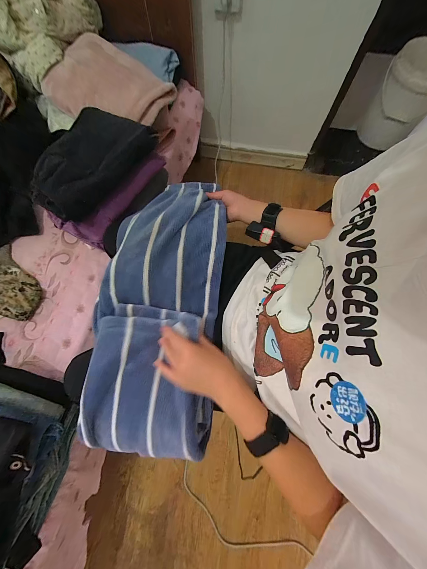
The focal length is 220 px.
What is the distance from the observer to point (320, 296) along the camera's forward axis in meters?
0.217

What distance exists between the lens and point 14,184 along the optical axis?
0.650 meters

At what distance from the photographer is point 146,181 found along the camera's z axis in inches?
22.99

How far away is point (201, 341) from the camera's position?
14.65 inches

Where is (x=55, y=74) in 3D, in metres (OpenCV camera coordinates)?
(-0.429, -0.572, 0.587)

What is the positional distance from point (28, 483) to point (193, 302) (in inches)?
18.05

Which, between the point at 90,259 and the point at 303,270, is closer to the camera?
the point at 303,270

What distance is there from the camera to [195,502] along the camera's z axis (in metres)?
0.785

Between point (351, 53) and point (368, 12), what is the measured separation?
0.112 meters

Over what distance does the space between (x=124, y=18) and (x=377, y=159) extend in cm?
104.0

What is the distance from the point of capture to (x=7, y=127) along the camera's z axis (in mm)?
657

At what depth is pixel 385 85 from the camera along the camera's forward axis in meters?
1.084

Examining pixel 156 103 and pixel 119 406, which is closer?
pixel 119 406

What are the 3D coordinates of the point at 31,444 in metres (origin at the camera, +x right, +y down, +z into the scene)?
(-0.337, 0.297, 0.399)

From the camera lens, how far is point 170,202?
532mm

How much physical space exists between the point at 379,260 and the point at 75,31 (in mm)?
1040

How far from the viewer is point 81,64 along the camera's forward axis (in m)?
0.626

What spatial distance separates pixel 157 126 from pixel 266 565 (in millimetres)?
1519

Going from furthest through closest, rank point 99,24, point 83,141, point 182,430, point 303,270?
point 99,24, point 83,141, point 182,430, point 303,270

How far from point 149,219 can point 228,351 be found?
334 millimetres

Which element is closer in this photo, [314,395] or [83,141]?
[314,395]

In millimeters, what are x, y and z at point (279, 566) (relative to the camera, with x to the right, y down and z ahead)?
(228, 967, 740)

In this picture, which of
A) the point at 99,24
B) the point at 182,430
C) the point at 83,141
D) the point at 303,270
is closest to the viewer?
the point at 303,270
